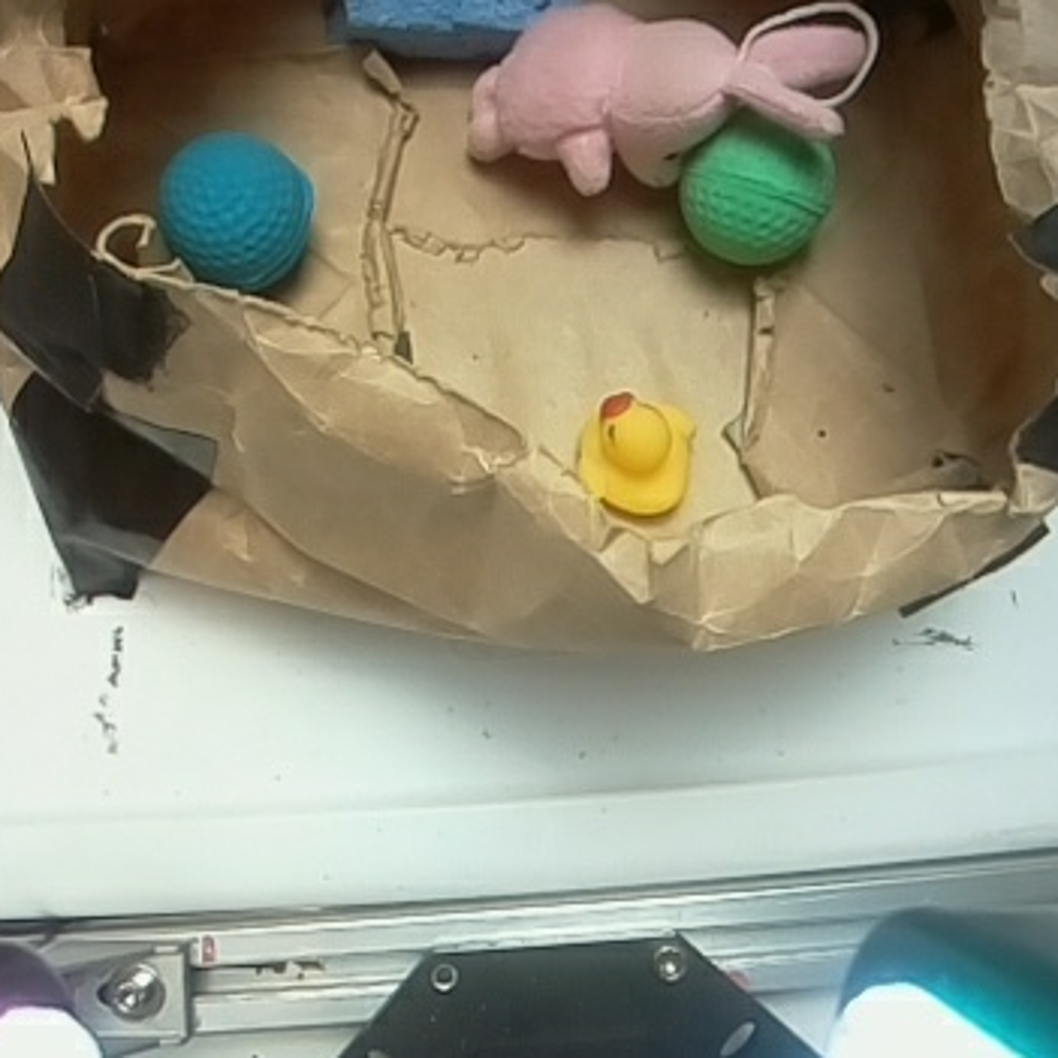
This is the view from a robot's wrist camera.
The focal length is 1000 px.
**How broad is the green ball near (758, 191)? Tell me briefly.**
About 4.0 centimeters across.

**How far do you reckon the yellow duck near (637, 453) is from the green ball near (758, 191)? Tell me briefly.**
About 7.3 centimeters, straight-line.

**Measure the pink plush bunny near (607, 91) to the teal ball near (236, 212), straight line. Tell me briefly.**
That's roughly 10.1 centimeters.

**Let me know the depth of the teal ball near (236, 212). Tell me briefly.**
The teal ball near (236, 212) sits about 25.4 centimeters away.

